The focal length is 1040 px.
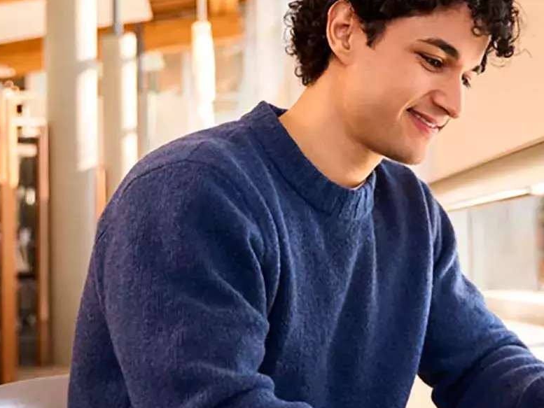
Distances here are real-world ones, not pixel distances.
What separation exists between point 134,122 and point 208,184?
1221 centimetres

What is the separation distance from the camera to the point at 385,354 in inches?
55.1

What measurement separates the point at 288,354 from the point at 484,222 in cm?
394

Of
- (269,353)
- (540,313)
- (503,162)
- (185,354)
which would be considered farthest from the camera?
(540,313)

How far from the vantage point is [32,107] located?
1673 cm

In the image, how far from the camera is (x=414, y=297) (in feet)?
4.75

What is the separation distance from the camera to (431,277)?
4.90 feet

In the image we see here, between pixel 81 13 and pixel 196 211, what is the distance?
338 inches

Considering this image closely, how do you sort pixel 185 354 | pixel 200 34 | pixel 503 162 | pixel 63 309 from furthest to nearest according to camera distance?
pixel 63 309, pixel 200 34, pixel 503 162, pixel 185 354

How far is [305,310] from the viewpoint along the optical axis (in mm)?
1283

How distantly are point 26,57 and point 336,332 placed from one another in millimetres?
14540

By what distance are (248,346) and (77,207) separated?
822 cm

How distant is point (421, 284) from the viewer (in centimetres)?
146

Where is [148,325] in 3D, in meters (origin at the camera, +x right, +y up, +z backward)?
(-0.13, -0.12, -1.08)

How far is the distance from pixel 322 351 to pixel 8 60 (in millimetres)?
14667

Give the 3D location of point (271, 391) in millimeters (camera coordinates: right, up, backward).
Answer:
(-1, -192, -1059)

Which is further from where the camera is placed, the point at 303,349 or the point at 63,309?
the point at 63,309

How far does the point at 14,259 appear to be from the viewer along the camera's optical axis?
798 centimetres

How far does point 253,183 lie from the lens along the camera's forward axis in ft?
4.12

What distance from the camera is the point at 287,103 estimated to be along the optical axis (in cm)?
893

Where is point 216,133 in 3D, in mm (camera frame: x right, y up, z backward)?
(-69, 90, -1346)

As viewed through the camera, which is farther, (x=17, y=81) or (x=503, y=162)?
(x=17, y=81)

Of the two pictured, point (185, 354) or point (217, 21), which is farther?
point (217, 21)
